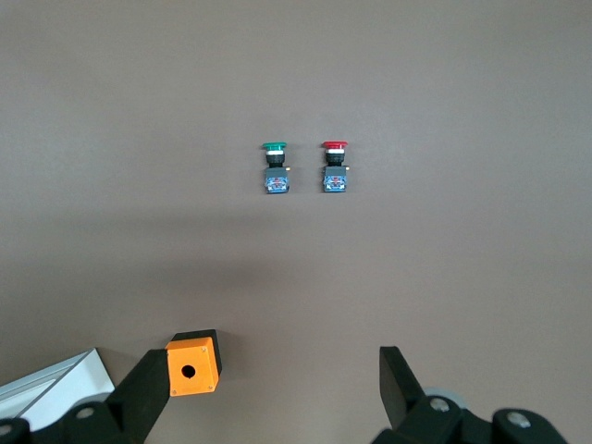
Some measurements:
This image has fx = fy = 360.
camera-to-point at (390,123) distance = 56.9 cm
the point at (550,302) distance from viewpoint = 61.3 cm
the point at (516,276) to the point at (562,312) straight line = 10.9 cm
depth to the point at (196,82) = 55.9 cm
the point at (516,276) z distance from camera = 60.6 cm
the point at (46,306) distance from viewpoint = 61.3 cm
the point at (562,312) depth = 61.5 cm
